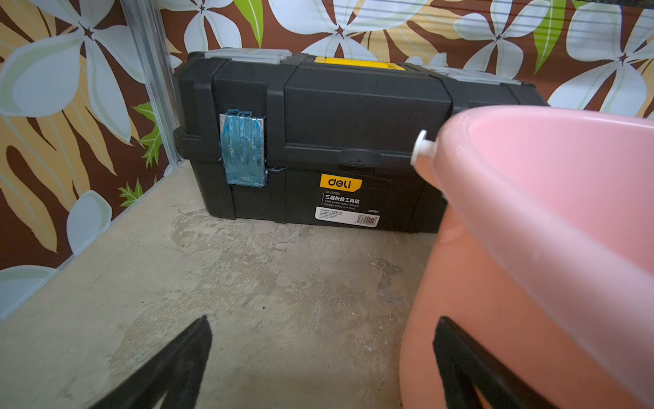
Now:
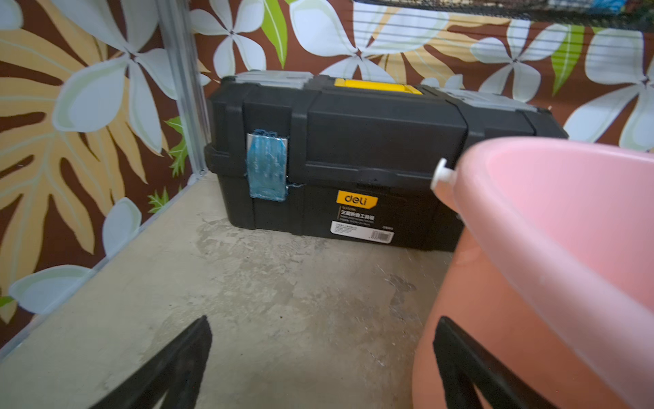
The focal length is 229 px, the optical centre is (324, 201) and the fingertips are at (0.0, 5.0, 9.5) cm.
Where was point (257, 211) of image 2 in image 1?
[236, 199]
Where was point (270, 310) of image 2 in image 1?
[253, 301]
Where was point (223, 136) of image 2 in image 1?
[192, 118]
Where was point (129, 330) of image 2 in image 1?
[96, 330]
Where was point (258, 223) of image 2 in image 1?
[239, 212]
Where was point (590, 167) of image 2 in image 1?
[575, 134]
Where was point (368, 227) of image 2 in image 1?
[353, 212]
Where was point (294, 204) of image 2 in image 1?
[275, 190]
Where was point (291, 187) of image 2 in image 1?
[271, 172]
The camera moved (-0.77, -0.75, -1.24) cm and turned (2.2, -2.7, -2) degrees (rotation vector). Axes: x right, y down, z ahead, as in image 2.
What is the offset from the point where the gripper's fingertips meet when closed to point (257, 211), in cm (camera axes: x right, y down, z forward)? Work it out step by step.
Match in image 1: (236, 199)
Lens distortion: small
Without the rotation = (236, 199) rotated by (-2.2, 2.7, 2) degrees = (248, 205)
Disparity in x = 248 - 257 = -9 px, too small to triangulate
Depth ≈ 31.2 cm
Right of the camera = (x - centre x) * depth / focal length = (257 - 324) * 31.2 / 229 = -9.1 cm
Down from the camera = (y - centre y) * depth / focal length = (211 - 201) * 31.2 / 229 = 1.4 cm
From the fingertips = (right, down, depth) - fingertips = (-9.1, 1.4, 31.2) - (0.0, 5.0, 9.5) = (-9.1, -3.6, 21.7) cm
Between the fingers? no
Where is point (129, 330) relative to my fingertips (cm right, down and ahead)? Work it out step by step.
Match in image 1: (96, 330)
Lens distortion: small
Without the rotation = (96, 330) rotated by (-2.2, 2.7, 2) degrees = (108, 328)
Disparity in x = 108 - 129 = -21 px
Pixels from centre = 108 - 324 = -216 px
Depth = (focal length * move right - pixels from centre * move ahead) / disparity = (229 * (-0.77) - (-216) * (-1.24)) / (-21) = (-176.33 - 267.84) / (-21) = -444.17 / (-21) = 21.2 cm
Right of the camera ≈ -18.1 cm
Down from the camera ≈ 11.3 cm
From the fingertips = (right, down, depth) - fingertips = (-18.1, 11.3, 21.2) - (0.0, 5.0, 9.5) = (-18.1, 6.3, 11.7) cm
Between the fingers? no
